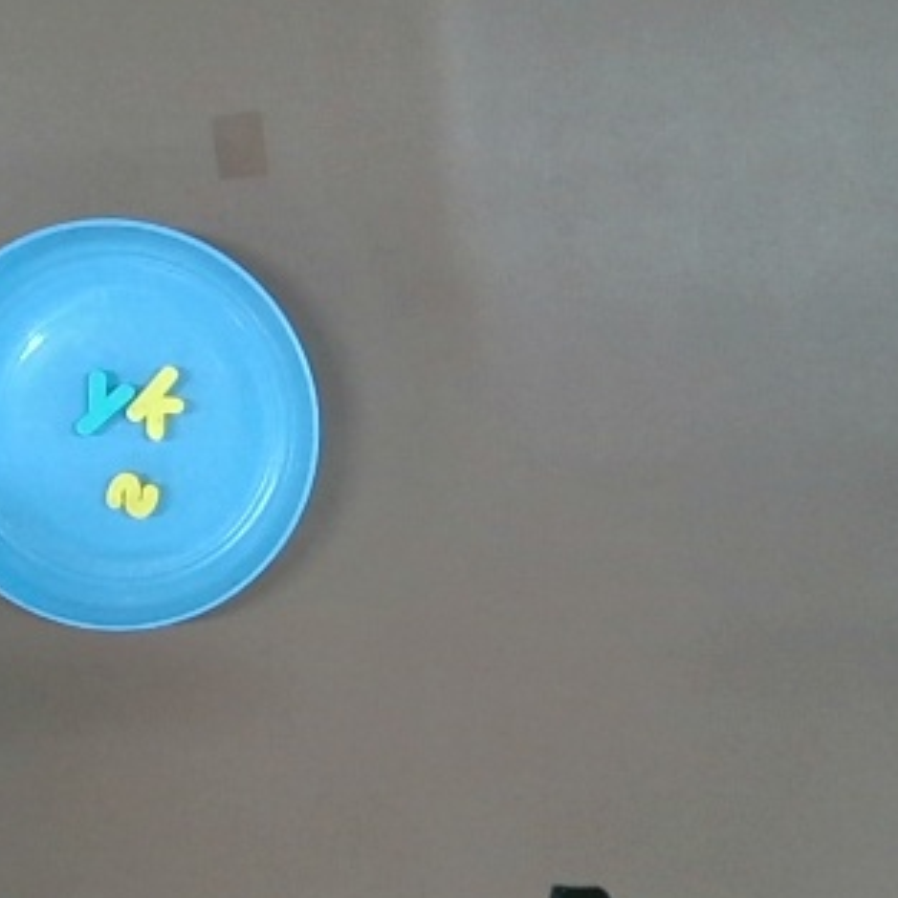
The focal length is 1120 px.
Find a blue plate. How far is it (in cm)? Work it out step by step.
Location: (21, 443)
Opposite edges: (111, 222), (111, 629)
Apparent size = 629 - 222 = 407 px
True size ≈ 19.7 cm
Depth = focal length · true size / apparent size = 1120 · 19.7 / 407 = 54.2 cm
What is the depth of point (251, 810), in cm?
58.7
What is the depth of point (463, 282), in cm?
54.2
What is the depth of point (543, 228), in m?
0.54
